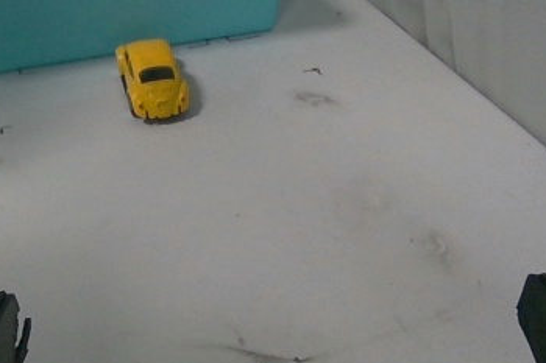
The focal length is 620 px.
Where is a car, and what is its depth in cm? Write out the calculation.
Location: (156, 91)
Opposite edges: (123, 89), (180, 70)
Span in pixels = √((180 − 123)² + (89 − 70)²) = 60 px
Physical span ≈ 4.7 cm
Distance = focal length × physical span / span in pixels = 620 × 4.7 / 60 = 48.6 cm
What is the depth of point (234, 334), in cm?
31.8
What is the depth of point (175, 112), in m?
0.484
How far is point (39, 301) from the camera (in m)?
0.341
